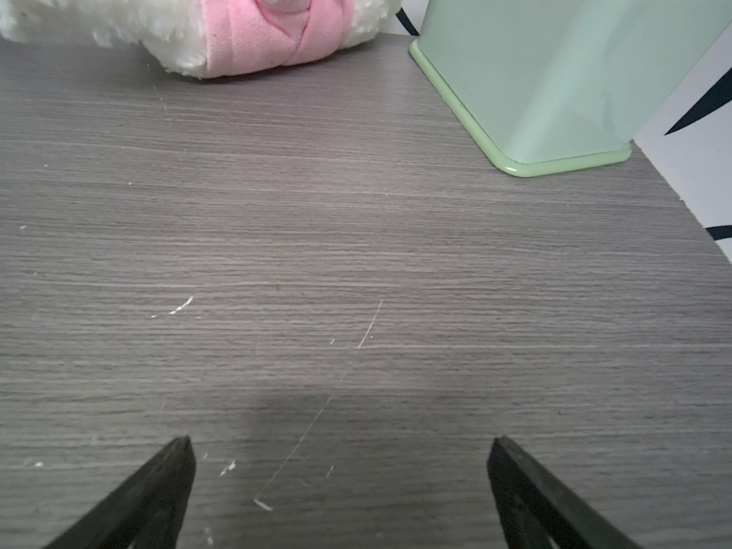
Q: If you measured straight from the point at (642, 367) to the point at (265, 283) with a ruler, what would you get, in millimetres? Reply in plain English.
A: A string stretched from the point at (642, 367) to the point at (265, 283) would measure 189 mm.
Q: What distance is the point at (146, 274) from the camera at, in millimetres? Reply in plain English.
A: Measured from the camera, the point at (146, 274) is 145 mm away.
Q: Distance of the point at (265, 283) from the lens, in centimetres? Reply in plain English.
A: The point at (265, 283) is at a depth of 15.1 cm.
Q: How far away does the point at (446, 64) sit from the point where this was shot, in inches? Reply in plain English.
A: In camera coordinates, the point at (446, 64) has a depth of 10.3 in.
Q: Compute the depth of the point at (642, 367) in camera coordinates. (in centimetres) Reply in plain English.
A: The z-distance from the camera to the point at (642, 367) is 15.8 cm.
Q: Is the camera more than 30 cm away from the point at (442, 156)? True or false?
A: False
